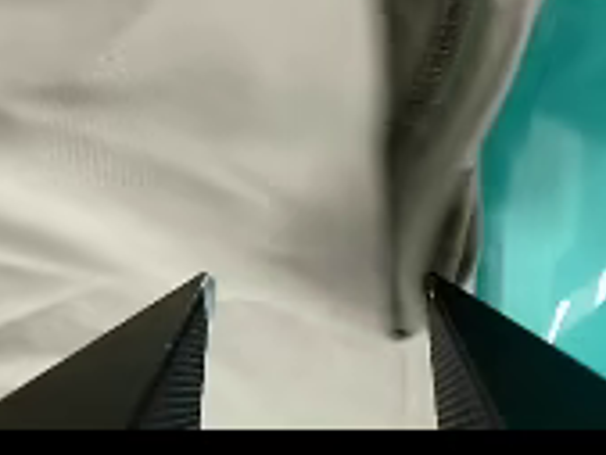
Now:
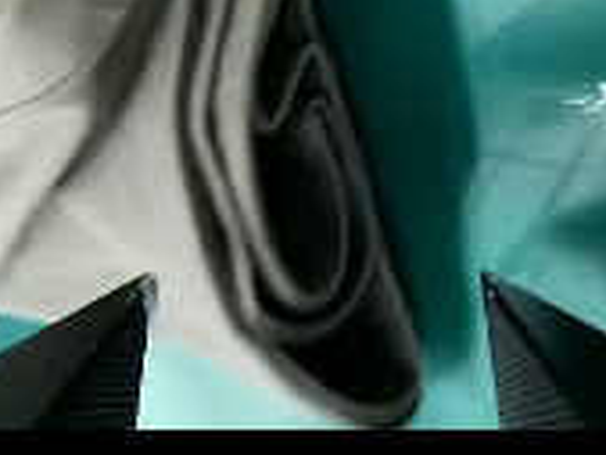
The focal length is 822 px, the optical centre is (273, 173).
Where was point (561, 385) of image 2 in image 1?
on the gripper
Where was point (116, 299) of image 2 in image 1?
on the gripper
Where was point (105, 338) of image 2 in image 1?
on the gripper
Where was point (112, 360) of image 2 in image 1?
on the gripper
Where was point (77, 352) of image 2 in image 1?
on the gripper
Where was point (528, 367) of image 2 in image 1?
on the gripper
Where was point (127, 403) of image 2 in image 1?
on the gripper
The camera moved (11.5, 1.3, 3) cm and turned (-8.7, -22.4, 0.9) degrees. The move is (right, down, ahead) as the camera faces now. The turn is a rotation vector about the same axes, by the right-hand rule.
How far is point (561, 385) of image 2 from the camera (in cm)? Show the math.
Same point in image 1: it moves with the camera, so can't triangulate
Estimated depth ~ 13.2 cm
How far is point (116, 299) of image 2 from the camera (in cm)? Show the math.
Same point in image 1: it moves with the camera, so can't triangulate
Estimated depth ~ 15.1 cm
